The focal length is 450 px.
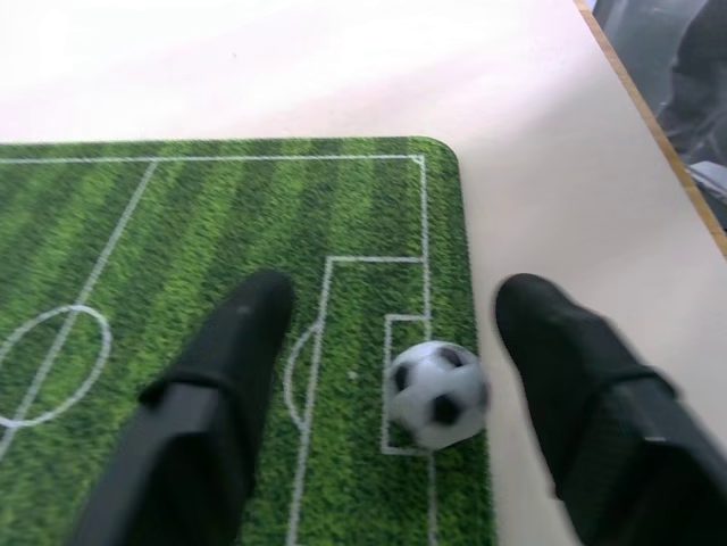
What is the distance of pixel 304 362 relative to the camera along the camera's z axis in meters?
0.123

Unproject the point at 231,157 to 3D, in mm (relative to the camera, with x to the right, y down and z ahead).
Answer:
(-52, -46, 176)

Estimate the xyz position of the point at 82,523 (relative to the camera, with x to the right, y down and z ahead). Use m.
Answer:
(-0.034, 0.030, 0.054)

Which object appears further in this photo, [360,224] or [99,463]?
[360,224]

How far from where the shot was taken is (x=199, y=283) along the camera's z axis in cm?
14.0

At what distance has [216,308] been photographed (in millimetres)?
86

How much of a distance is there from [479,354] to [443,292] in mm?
21

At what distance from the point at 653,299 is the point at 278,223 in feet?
0.399

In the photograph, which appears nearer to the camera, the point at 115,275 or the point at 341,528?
the point at 341,528

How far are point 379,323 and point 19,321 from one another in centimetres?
10.7

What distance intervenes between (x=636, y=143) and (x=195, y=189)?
0.172 meters

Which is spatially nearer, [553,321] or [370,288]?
[553,321]

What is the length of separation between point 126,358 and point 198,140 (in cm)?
9.9

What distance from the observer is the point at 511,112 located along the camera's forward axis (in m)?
0.197

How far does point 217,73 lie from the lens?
0.747 feet

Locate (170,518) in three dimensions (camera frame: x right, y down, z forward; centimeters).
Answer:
(-2.8, 3.5, 6.3)

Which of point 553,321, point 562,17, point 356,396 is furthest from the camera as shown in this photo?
point 562,17

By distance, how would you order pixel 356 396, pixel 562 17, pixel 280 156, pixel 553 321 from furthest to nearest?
pixel 562 17
pixel 280 156
pixel 356 396
pixel 553 321

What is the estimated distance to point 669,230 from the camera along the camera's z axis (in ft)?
0.487

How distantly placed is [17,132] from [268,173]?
0.122m

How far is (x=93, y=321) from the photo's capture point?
0.131 m

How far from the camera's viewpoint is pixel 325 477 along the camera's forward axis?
0.104 meters

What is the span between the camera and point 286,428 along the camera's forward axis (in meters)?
0.112
